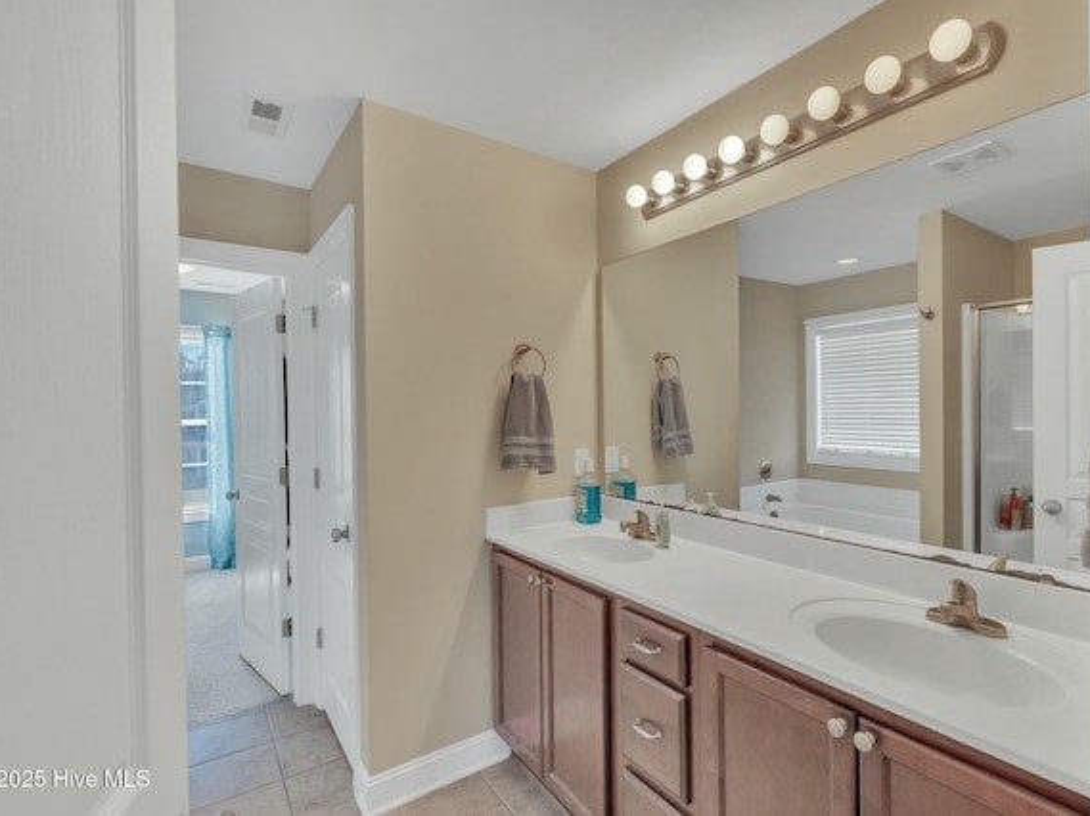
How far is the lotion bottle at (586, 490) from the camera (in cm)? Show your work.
Edges: (588, 457), (588, 524)
Actual size ≈ 29.6 cm
Size in the image = 524 − 457 = 67 px
Focal length ≈ 540 px
Distance = focal length × actual size ÷ size in the image = 540 × 29.6 ÷ 67 = 238.6 cm
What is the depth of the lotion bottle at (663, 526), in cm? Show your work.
Edges: (662, 503), (664, 549)
Actual size ≈ 16.9 cm
Size in the image = √((664 − 662)² + (549 − 503)²) = 46 px
Distance = focal length × actual size ÷ size in the image = 540 × 16.9 ÷ 46 = 198.4 cm
